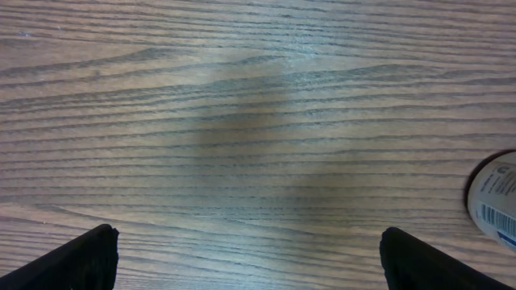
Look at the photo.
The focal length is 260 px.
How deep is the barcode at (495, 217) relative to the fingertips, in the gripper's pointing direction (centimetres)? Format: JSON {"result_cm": 5.6}
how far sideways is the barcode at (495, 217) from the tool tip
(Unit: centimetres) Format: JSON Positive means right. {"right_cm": 14.8}
